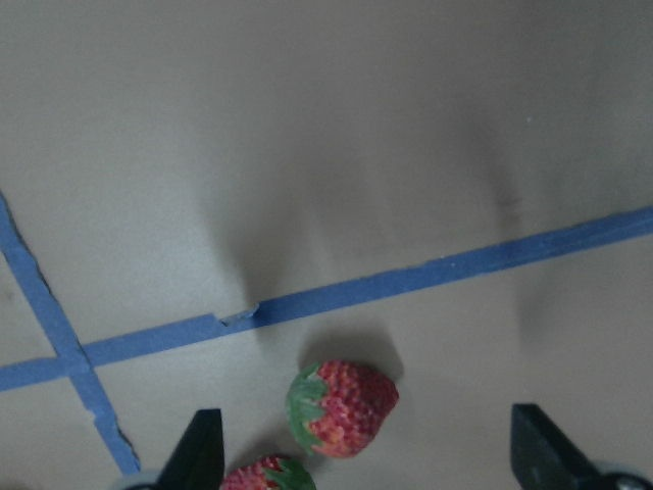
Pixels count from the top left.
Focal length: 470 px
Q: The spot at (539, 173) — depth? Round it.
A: 15 centimetres.
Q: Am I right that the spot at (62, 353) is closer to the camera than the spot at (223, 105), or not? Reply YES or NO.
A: NO.
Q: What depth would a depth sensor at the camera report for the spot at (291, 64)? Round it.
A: 14 centimetres.
